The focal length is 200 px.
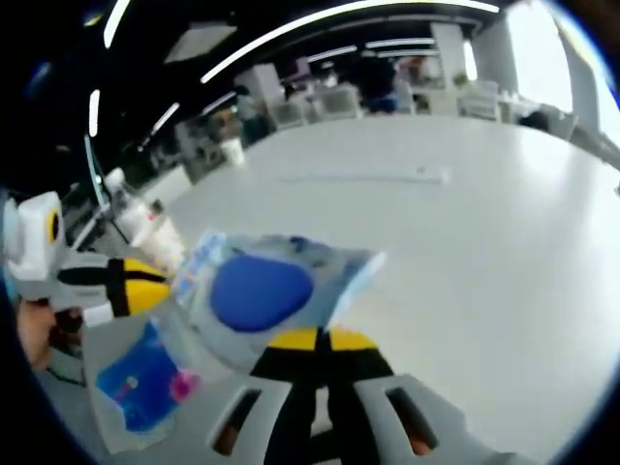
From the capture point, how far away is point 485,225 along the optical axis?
6.55 inches

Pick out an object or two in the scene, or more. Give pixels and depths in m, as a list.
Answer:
- packet (261, 291): 0.165 m

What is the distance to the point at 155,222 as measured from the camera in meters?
0.217

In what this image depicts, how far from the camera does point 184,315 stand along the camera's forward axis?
0.589 ft

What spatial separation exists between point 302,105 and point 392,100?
118.8 cm

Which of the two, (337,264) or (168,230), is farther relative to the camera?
(168,230)

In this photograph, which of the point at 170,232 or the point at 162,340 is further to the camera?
the point at 170,232

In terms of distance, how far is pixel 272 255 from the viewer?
19.9cm

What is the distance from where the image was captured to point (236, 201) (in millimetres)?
372

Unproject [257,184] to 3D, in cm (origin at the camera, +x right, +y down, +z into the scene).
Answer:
(-13.0, -10.9, 41.0)

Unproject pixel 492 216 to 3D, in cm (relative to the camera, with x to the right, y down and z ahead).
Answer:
(19.8, -2.3, 17.2)

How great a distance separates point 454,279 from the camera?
0.453 ft

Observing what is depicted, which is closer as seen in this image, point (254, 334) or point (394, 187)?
point (254, 334)

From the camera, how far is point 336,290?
0.451 feet

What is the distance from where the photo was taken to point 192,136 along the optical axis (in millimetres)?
3653

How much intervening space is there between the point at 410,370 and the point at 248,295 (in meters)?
0.139

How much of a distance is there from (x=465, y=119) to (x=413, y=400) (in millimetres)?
843

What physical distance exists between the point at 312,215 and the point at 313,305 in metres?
0.144
